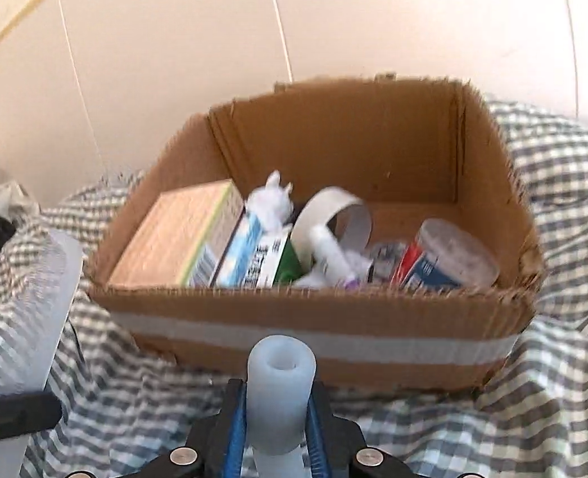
[INFO] measured depth of the spot at (x=455, y=330): 14.9 cm.
[INFO] measured depth of the spot at (x=198, y=52): 45.0 cm.
[INFO] measured depth of the spot at (x=140, y=270): 21.6 cm.
[INFO] measured depth of the spot at (x=564, y=295): 24.3 cm.
